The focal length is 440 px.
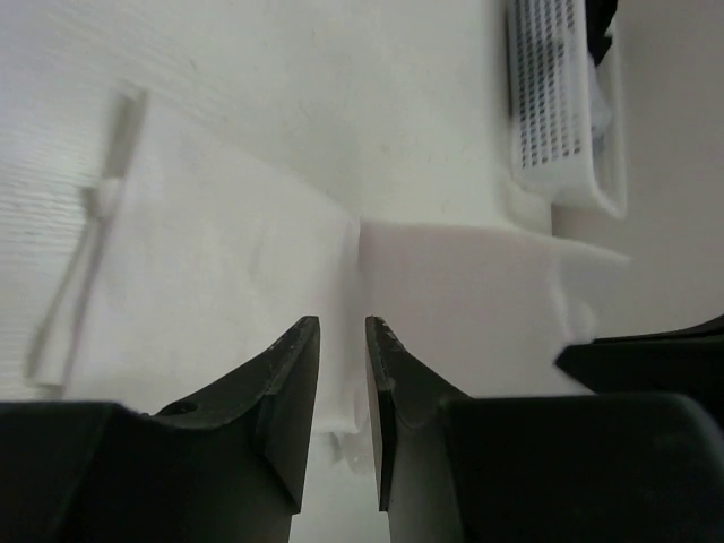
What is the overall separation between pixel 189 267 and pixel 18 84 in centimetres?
10.0

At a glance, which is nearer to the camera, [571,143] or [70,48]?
[70,48]

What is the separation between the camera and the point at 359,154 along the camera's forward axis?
337 mm

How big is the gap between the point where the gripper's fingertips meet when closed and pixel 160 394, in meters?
0.111

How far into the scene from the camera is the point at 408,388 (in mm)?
84

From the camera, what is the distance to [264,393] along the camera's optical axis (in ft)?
0.270

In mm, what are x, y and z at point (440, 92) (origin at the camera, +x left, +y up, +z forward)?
(-89, 189, 447)

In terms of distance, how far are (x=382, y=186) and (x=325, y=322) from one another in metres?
0.129

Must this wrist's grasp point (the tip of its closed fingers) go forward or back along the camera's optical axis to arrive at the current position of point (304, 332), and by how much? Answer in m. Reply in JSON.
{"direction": "back", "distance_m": 0.022}

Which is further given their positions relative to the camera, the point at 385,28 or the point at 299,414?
the point at 385,28

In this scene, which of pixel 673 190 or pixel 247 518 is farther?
pixel 673 190

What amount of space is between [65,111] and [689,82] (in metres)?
0.820

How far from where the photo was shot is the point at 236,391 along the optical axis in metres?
0.083

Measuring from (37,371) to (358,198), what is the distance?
8.95 inches

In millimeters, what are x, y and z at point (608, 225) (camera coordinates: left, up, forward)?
(-419, 86, 720)

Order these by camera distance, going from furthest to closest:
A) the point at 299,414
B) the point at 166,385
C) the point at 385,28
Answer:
the point at 385,28 > the point at 166,385 > the point at 299,414

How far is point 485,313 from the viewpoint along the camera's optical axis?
0.238 m

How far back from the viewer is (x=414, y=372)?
0.302 ft

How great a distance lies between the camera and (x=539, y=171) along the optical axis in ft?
1.851

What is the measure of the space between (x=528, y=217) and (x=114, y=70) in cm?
57.1

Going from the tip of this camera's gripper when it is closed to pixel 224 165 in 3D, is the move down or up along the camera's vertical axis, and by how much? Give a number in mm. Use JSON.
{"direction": "up", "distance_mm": 78}

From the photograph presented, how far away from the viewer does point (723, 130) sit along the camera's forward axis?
2.073ft

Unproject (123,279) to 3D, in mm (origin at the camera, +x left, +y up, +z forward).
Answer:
(103, -1, 197)

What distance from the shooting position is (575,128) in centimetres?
52.0

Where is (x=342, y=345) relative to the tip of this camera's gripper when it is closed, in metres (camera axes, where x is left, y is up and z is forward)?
(0.003, -0.031, 0.158)

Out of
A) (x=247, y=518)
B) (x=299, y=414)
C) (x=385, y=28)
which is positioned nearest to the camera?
(x=247, y=518)

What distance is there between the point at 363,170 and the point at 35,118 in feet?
0.702
